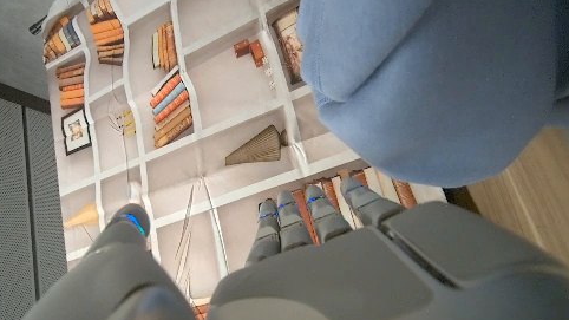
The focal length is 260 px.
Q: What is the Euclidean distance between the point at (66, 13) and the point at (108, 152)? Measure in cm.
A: 44.8 cm
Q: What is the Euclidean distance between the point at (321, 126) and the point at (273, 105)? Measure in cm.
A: 11.0 cm
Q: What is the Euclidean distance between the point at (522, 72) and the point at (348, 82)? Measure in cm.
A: 7.8 cm
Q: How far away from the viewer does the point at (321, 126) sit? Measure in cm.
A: 50.2 cm
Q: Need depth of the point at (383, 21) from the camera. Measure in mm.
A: 111 mm
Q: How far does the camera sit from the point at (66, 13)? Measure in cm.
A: 73.1 cm
